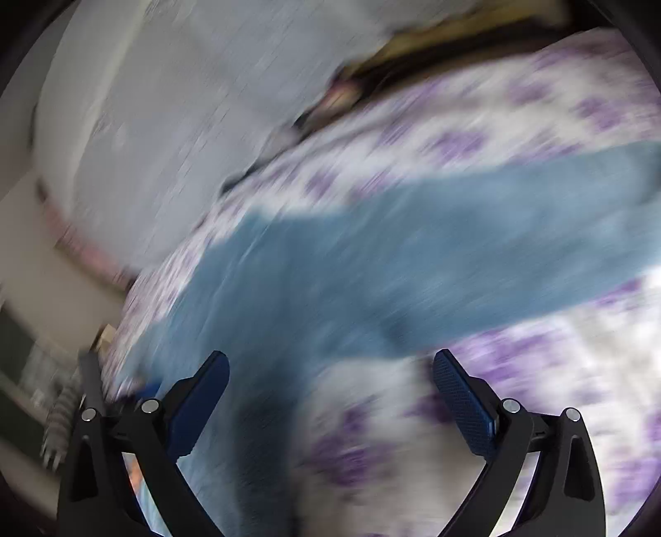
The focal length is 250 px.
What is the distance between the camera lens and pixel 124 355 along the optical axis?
465 millimetres

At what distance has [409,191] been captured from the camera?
0.156 m

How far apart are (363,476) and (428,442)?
0.029m

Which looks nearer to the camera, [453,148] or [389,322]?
[389,322]

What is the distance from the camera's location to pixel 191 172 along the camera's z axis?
1.945 ft

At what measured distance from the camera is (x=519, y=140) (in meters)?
0.120

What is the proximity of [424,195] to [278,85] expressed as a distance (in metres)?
0.445

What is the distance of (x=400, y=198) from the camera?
0.520ft

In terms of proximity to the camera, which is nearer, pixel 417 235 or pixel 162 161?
pixel 417 235

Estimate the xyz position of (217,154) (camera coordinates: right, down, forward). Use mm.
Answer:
(-297, -332, 554)

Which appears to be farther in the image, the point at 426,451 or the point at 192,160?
the point at 192,160

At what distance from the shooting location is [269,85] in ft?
1.275

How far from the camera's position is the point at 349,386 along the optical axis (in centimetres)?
10.8

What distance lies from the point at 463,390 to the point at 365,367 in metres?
0.050

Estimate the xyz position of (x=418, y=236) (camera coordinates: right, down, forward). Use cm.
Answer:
(4.7, -2.5, 13.2)

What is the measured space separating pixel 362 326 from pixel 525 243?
0.087m

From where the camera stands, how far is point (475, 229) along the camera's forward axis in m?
0.108

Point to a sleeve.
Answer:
(516, 247)
